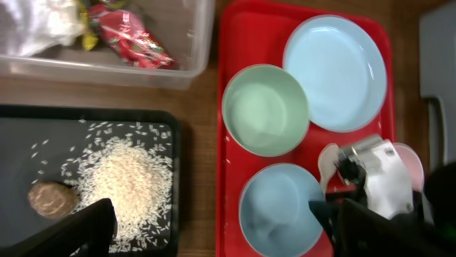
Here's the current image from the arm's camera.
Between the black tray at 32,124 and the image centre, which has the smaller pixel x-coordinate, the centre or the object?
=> the object
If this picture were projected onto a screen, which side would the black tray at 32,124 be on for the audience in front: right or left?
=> left
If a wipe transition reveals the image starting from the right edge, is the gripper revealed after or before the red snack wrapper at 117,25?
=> before
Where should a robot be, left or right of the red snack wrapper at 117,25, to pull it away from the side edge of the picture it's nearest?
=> right
